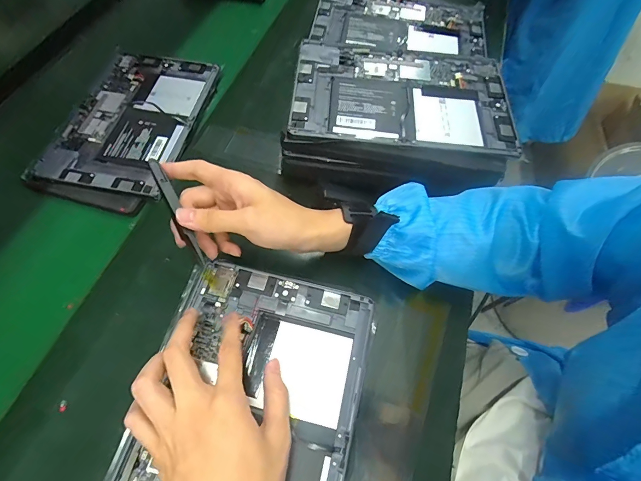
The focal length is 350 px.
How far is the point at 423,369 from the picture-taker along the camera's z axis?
1.154 ft

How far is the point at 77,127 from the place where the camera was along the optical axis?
1.559ft

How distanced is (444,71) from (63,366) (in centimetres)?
53.8

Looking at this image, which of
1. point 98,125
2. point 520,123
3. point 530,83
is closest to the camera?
point 98,125

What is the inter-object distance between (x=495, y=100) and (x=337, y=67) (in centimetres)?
19.8

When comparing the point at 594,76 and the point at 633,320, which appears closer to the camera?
the point at 633,320

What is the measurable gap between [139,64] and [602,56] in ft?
3.72

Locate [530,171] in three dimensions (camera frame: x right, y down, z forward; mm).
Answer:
(959, -315, 1573)

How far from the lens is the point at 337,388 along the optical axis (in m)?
0.29

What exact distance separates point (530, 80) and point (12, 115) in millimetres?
1147

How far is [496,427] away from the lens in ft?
1.25

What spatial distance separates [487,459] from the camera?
363 millimetres

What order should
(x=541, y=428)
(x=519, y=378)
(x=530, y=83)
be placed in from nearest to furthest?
(x=541, y=428) < (x=519, y=378) < (x=530, y=83)

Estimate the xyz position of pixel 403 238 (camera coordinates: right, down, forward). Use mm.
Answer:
(79, -2, 329)

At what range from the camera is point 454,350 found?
36.9 centimetres

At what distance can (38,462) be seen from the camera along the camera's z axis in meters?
0.30

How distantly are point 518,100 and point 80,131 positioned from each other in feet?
3.35

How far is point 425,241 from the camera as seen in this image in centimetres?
32.5

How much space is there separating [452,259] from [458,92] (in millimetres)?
218

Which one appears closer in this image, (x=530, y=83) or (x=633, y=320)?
(x=633, y=320)

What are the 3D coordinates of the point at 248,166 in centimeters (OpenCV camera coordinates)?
(-9.3, -9.5, 44.4)

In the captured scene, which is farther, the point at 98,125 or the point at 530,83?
the point at 530,83

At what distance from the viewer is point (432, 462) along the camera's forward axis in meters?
0.31
